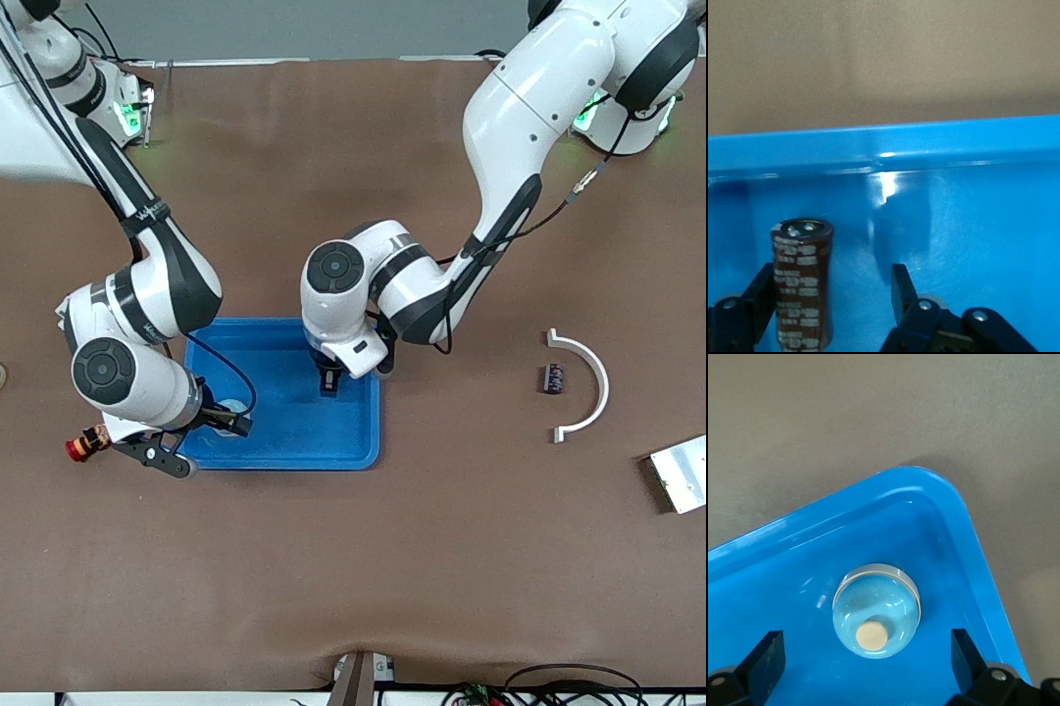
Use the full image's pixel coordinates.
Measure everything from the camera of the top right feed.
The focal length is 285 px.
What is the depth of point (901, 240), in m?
0.155
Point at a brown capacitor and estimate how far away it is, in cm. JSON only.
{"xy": [802, 287], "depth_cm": 12.7}
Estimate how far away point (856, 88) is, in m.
0.140
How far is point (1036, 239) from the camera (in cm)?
15.8
